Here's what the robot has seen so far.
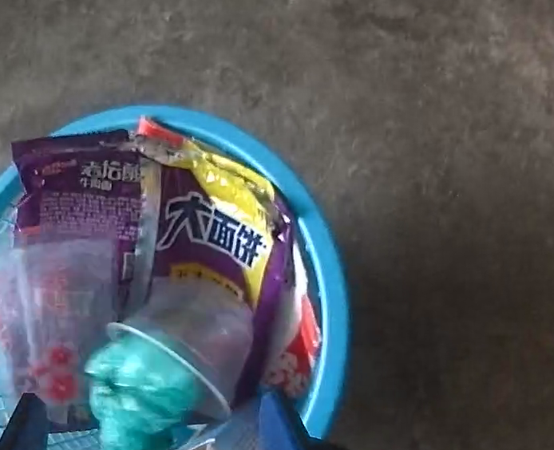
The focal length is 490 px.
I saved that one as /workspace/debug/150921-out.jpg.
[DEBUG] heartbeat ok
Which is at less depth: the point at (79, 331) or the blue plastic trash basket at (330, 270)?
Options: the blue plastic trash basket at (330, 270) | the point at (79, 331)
the blue plastic trash basket at (330, 270)
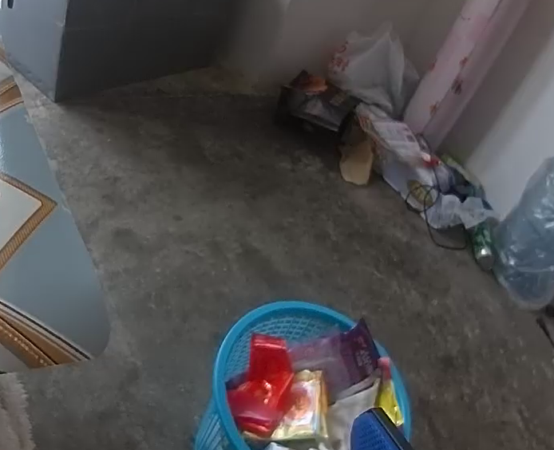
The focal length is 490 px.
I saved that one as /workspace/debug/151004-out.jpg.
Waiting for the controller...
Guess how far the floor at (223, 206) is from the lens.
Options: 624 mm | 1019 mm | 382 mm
1019 mm
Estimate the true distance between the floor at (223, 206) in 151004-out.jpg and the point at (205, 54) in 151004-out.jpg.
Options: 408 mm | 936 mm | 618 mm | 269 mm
618 mm
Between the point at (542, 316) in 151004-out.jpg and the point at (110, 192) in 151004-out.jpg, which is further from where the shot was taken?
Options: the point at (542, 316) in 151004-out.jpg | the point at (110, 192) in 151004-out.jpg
the point at (542, 316) in 151004-out.jpg
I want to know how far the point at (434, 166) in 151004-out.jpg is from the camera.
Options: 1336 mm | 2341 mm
1336 mm
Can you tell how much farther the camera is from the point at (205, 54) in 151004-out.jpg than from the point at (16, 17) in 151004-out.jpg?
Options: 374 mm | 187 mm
374 mm
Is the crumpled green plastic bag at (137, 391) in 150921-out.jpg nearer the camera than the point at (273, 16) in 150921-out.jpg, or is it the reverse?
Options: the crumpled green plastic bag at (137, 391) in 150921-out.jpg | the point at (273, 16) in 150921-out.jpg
the crumpled green plastic bag at (137, 391) in 150921-out.jpg
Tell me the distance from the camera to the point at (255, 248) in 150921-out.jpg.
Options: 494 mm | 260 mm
260 mm
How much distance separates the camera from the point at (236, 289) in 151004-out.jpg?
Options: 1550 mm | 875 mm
875 mm
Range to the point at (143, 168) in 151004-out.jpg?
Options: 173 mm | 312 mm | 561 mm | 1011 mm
1011 mm
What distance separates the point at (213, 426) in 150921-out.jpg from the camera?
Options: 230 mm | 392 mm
230 mm
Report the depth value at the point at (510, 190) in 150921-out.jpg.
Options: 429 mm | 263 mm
429 mm
